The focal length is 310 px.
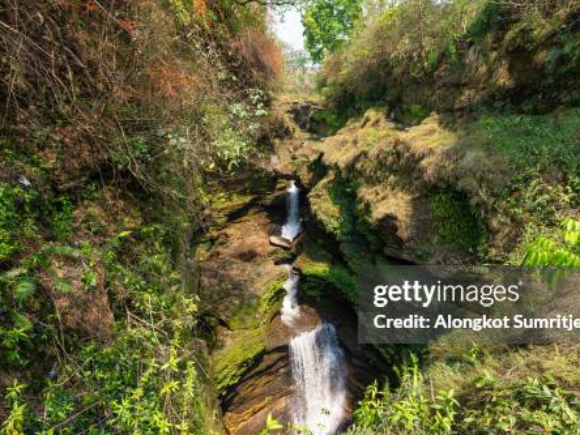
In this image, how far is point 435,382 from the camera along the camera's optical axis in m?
3.31

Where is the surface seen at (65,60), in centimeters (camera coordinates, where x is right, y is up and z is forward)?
(-242, 169, 327)

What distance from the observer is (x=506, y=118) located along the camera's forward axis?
6597mm

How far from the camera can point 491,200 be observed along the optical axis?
5203 mm

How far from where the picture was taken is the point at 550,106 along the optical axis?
617 centimetres

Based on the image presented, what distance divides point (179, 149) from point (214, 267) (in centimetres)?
478

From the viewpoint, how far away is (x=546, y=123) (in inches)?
227

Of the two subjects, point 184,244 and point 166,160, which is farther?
point 184,244

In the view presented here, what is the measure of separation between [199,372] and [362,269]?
4909 millimetres

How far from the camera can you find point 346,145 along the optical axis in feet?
33.3

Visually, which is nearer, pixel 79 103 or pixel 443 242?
pixel 79 103

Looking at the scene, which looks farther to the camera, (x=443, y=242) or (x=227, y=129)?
(x=443, y=242)

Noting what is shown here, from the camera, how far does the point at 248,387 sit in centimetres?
744

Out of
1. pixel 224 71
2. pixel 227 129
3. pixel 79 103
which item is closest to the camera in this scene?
pixel 79 103

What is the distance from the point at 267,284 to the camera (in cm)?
820

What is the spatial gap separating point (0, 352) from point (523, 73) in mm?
9483

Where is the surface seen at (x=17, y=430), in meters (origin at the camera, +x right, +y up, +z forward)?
(-1.86, -1.46, 2.08)

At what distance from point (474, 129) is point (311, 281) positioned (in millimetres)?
5860

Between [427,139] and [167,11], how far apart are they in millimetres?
6027

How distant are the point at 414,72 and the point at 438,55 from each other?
0.80 metres

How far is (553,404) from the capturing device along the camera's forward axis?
2404 mm

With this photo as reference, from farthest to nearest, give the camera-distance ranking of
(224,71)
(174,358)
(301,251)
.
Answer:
(301,251)
(224,71)
(174,358)

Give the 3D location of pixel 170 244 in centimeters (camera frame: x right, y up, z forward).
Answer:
(-200, -46, 510)
